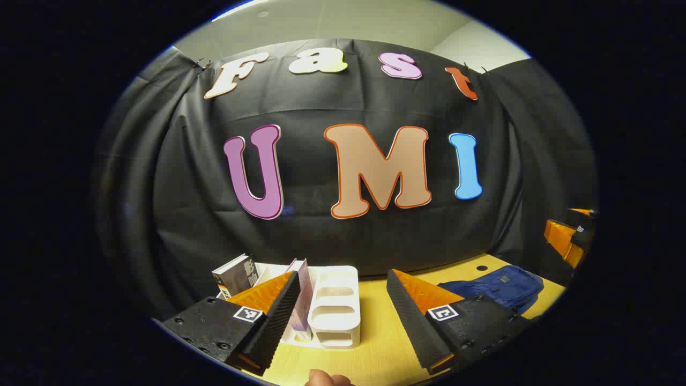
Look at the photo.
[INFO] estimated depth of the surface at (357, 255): 56.4 cm
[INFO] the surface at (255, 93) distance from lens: 49.2 cm
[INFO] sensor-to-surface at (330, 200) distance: 52.1 cm
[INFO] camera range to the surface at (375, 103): 50.7 cm
